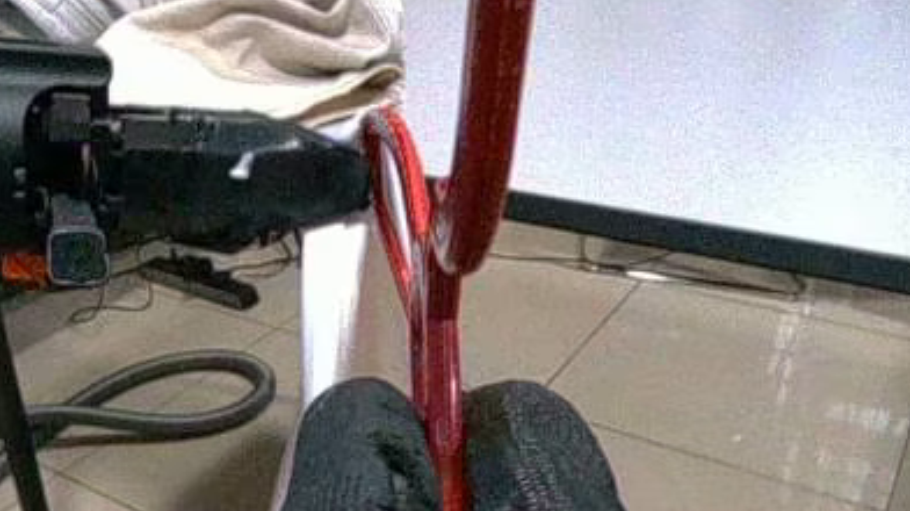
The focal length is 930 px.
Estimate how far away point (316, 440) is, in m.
0.078
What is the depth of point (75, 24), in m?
0.738
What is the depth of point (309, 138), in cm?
24.7
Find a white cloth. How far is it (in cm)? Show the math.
Pixel: (212, 17)
Opposite edges: (44, 33), (403, 19)
Apparent span = √((403 − 44)² + (33 − 19)²) = 359 px
Physical span ≈ 28.6 cm
Depth = focal length × physical span / apparent span = 930 × 28.6 / 359 = 74.1 cm
